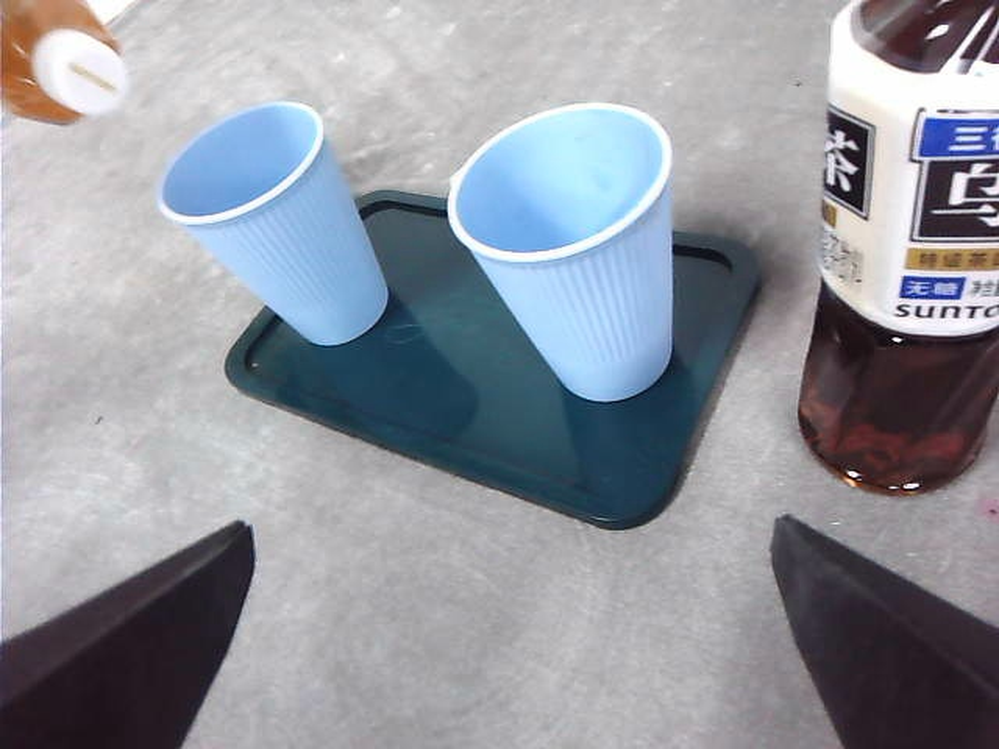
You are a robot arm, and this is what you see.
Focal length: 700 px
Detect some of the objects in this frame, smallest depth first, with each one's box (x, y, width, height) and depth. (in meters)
dark tea bottle: [799, 0, 200, 493]; 0.212 m
light blue cup: [448, 103, 225, 298]; 0.302 m
orange bottle: [0, 0, 128, 125]; 0.321 m
dark green tray: [225, 192, 534, 337]; 0.350 m
light blue cup: [159, 101, 228, 244]; 0.362 m

